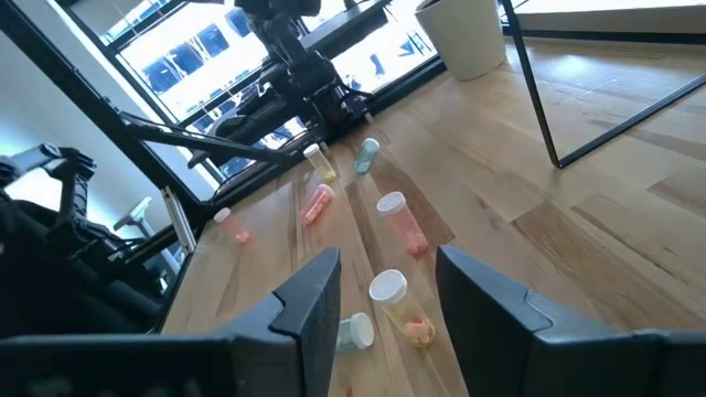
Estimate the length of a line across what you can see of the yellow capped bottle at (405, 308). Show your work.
Actual span ≈ 2.4 cm
Edge pixels: (389, 318), (417, 301)
Span in pixels = √((417 − 389)² + (318 − 301)²) = 33 px
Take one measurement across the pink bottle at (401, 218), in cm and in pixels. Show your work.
Actual span ≈ 7.0 cm
Edge pixels: (385, 196), (425, 252)
Span in pixels = √((425 − 385)² + (252 − 196)²) = 69 px
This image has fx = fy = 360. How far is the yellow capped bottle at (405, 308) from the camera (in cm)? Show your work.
Distance from the camera = focal length × actual span ÷ span in pixels = 360 × 2.4 ÷ 33 = 26.2 cm
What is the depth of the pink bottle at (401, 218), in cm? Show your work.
Distance from the camera = focal length × actual span ÷ span in pixels = 360 × 7.0 ÷ 69 = 36.5 cm
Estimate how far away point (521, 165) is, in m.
0.375
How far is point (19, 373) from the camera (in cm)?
3.5
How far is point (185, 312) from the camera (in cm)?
50.6
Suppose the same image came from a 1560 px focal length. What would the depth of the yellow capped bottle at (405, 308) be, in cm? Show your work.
Distance from the camera = focal length × actual span ÷ span in pixels = 1560 × 2.4 ÷ 33 = 113.5 cm
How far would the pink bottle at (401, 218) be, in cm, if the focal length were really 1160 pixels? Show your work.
Distance from the camera = focal length × actual span ÷ span in pixels = 1160 × 7.0 ÷ 69 = 117.7 cm
